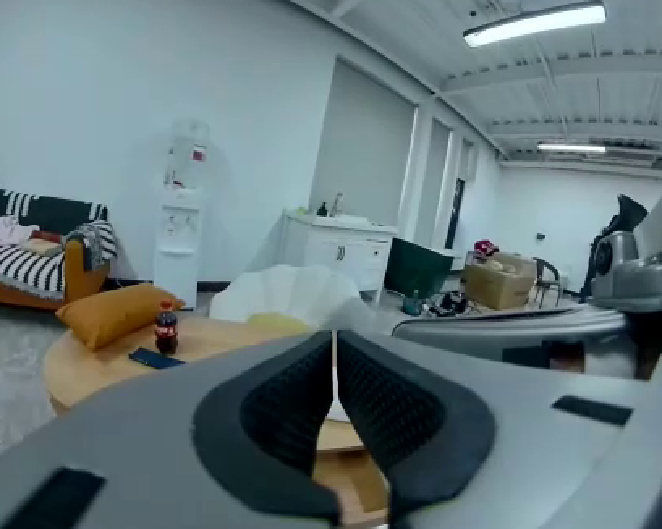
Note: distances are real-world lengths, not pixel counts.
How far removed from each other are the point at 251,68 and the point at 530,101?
11.774 ft

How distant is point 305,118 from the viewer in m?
1.933

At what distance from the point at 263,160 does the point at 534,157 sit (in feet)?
16.827

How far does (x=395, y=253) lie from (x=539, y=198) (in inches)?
145.09

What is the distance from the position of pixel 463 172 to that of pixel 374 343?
4.750 m

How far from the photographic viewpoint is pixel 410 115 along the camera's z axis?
277.0cm

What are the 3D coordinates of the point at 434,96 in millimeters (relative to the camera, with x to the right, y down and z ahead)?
(1445, -2249, 2681)

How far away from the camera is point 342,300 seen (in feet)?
4.764

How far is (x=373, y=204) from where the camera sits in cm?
282.0

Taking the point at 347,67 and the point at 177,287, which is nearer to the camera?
the point at 177,287

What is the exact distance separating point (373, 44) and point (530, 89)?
7.076 ft

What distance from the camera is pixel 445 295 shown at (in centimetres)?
257.7

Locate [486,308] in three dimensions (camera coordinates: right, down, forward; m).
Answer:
(1.856, 0.586, 2.710)

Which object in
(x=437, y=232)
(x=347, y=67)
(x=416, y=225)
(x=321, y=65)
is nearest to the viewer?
(x=321, y=65)

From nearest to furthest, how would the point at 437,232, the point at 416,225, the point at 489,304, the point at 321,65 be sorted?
the point at 321,65
the point at 489,304
the point at 416,225
the point at 437,232

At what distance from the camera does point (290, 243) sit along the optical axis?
2.019m

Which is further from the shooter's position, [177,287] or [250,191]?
[250,191]

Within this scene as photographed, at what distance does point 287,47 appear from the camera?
5.221 ft

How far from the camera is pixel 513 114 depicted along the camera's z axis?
281.7 cm

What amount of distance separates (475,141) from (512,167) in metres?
1.265

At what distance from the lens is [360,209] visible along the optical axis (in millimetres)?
2729

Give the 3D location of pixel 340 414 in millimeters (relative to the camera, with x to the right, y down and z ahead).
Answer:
(22, 349, 541)

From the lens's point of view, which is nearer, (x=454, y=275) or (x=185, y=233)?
(x=185, y=233)
